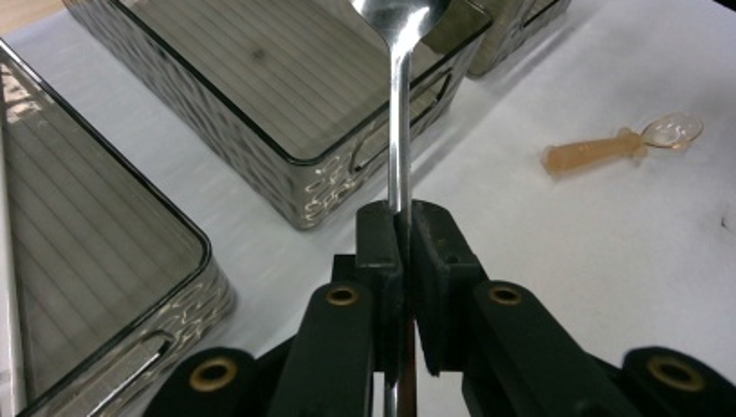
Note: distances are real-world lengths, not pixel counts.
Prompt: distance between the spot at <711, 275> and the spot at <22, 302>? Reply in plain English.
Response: They're about 15.9 inches apart.

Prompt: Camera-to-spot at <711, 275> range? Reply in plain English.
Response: Its depth is about 10.0 inches.

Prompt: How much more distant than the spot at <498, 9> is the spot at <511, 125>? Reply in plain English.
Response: Just about 1.5 inches.

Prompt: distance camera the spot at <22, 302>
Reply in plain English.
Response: It's 7.7 inches away.

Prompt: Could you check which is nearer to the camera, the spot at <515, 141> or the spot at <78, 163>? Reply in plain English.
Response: The spot at <78, 163> is closest.

